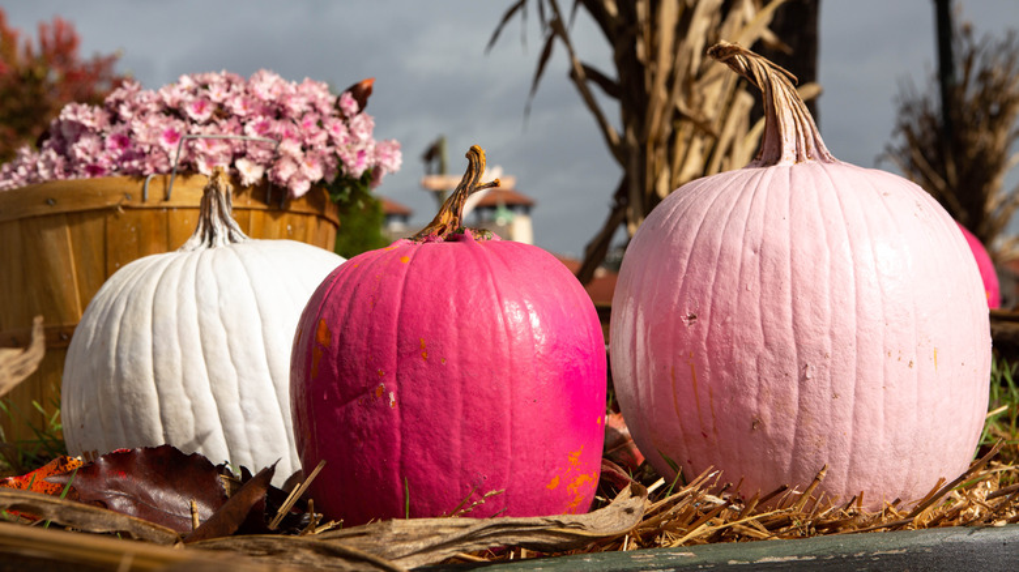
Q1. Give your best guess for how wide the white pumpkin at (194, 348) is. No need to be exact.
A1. 230 mm

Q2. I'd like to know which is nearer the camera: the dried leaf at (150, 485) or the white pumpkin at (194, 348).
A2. the dried leaf

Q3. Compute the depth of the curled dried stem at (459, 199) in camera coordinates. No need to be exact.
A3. 727 mm

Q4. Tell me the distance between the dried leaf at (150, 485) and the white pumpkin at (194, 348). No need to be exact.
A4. 166 mm

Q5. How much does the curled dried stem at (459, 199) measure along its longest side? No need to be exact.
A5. 74 mm

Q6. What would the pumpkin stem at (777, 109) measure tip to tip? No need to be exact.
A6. 111 mm

